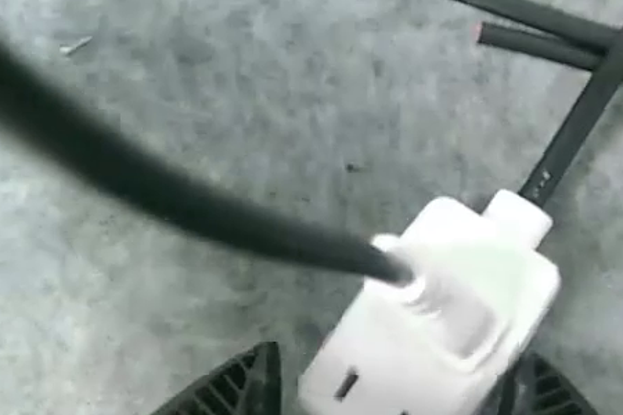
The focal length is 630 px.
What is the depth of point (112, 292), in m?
0.165
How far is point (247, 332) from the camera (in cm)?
14.9
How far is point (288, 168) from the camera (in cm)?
15.5
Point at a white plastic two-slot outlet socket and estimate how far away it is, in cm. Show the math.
Location: (431, 334)
Opposite edges: (368, 278), (503, 374)
Apparent span = √((503 - 368)² + (374 - 278)²) = 166 px
Physical span ≈ 3.0 cm
Distance = focal length · physical span / apparent span = 630 · 3.0 / 166 = 11.4 cm
